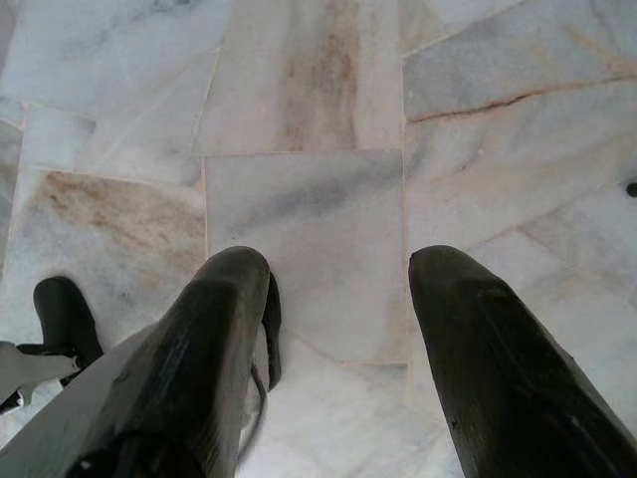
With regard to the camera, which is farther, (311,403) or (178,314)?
(311,403)

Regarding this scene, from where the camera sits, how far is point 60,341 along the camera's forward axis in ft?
1.973

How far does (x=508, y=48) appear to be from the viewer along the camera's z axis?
0.635m

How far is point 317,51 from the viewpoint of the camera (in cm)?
63.2

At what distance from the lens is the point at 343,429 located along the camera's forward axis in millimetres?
646

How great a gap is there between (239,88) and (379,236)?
32.2cm

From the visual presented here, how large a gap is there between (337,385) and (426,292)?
599 millimetres

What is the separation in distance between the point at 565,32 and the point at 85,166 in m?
0.793

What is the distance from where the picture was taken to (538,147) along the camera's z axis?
640 mm

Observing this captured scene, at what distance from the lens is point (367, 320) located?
2.098 feet

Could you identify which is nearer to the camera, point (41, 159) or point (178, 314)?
point (178, 314)

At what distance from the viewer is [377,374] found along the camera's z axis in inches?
25.28

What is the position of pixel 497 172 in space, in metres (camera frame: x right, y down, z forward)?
(0.285, -0.099, 0.639)

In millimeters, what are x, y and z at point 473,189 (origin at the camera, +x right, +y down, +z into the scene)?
(246, -71, 638)

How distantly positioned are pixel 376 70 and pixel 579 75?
1.068 feet

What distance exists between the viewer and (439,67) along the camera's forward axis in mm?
633

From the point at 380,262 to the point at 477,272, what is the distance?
563 mm

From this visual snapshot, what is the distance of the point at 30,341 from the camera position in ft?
2.107

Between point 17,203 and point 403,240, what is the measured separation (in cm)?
61.6

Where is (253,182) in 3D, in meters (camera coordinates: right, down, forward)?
(-0.103, -0.082, 0.636)

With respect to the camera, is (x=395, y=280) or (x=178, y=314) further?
(x=395, y=280)
